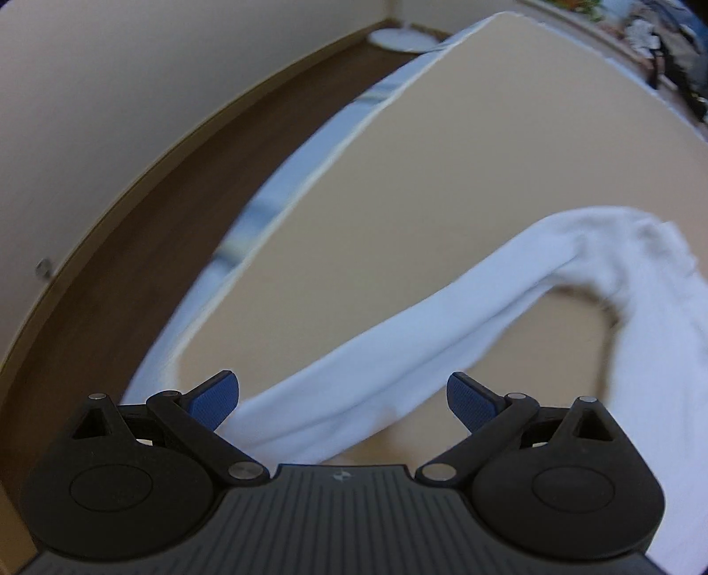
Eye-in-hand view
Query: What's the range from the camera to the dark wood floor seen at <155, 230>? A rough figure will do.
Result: Approximately 95 cm.
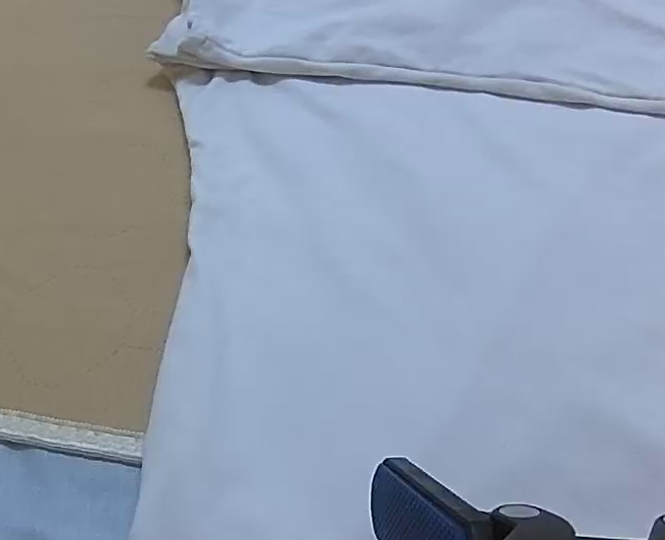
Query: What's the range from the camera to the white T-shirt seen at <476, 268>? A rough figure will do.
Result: Approximately 40 cm.
